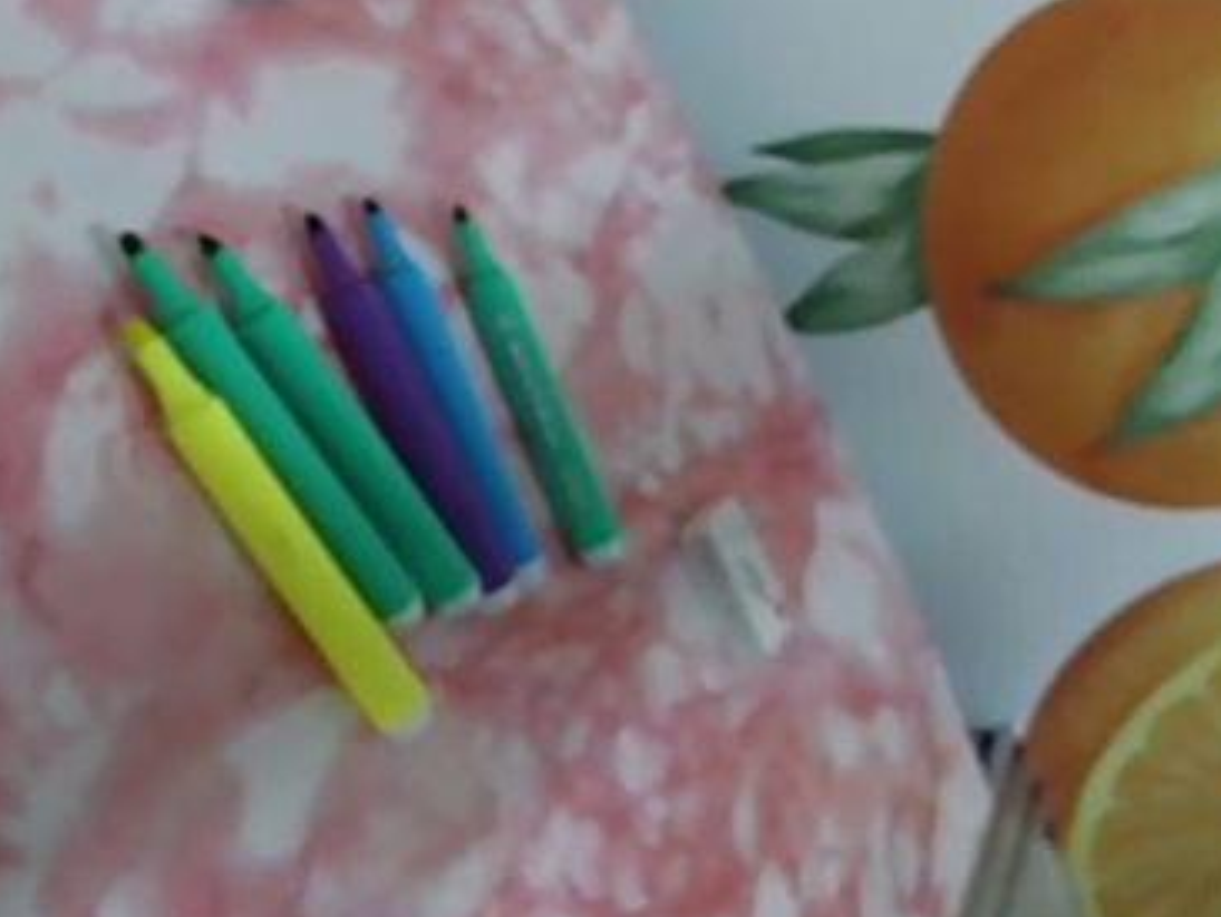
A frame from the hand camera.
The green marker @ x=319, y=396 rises 1.5 cm from the table.
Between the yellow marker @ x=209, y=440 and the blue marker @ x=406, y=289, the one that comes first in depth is the yellow marker.
